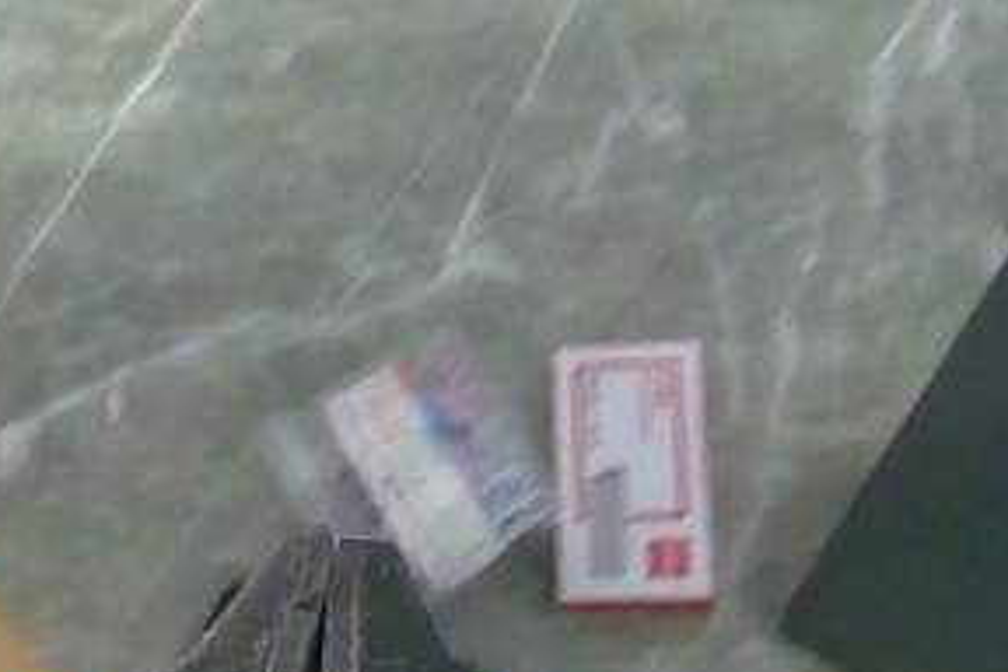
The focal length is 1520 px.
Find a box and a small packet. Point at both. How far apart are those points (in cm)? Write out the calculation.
Box: at (635, 407), depth: about 38.8 cm
Small packet: at (407, 460), depth: about 34.9 cm
Difference in the image plane: about 5.9 cm
Depth difference = 38.8 - 34.9 = 3.9 cm
Straight-line distance = sqrt(difference in the image plane^2 + depth difference^2) = sqrt(5.9^2 + 3.9^2) = 7.1 cm
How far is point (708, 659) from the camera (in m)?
0.373
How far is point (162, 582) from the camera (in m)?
0.406
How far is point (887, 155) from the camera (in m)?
0.423
